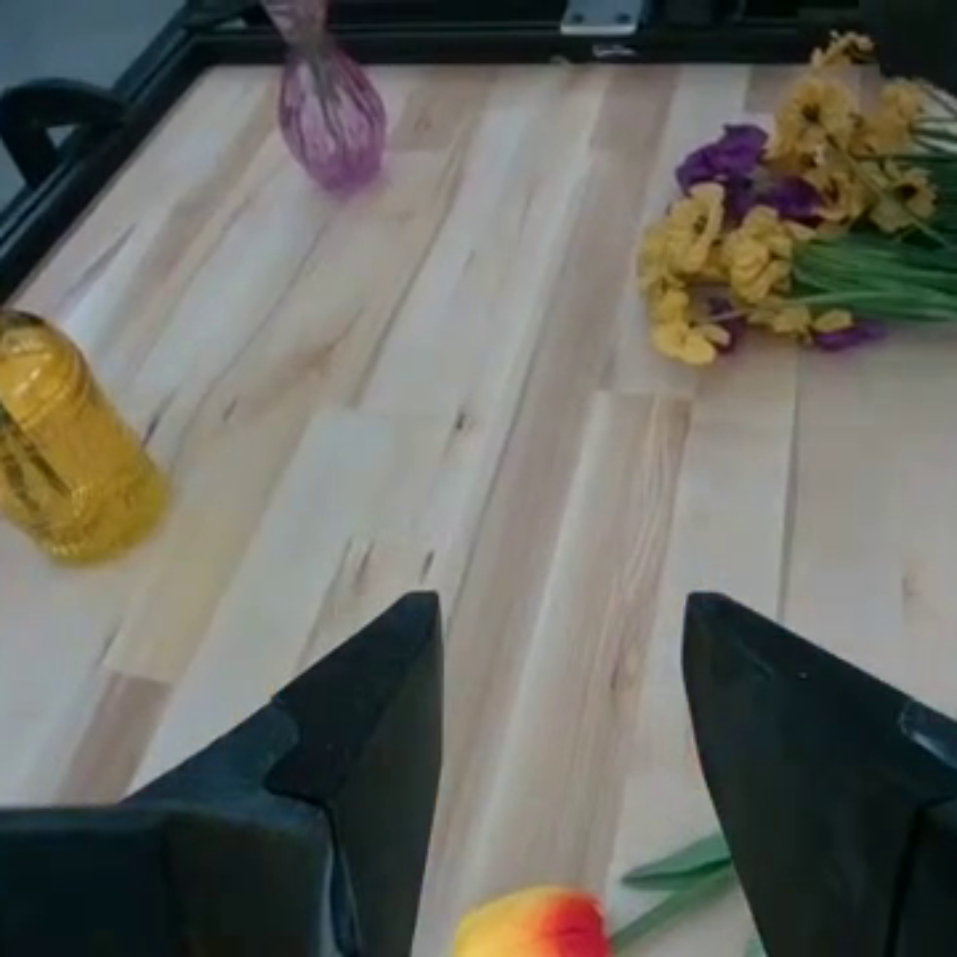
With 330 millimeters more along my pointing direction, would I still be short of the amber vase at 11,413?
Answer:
Nope
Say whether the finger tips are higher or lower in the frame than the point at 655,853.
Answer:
Higher
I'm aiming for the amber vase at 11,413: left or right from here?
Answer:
Left
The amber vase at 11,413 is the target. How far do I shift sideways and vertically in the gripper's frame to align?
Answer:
Left: 186 millimeters, then down: 27 millimeters
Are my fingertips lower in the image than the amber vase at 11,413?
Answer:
Yep
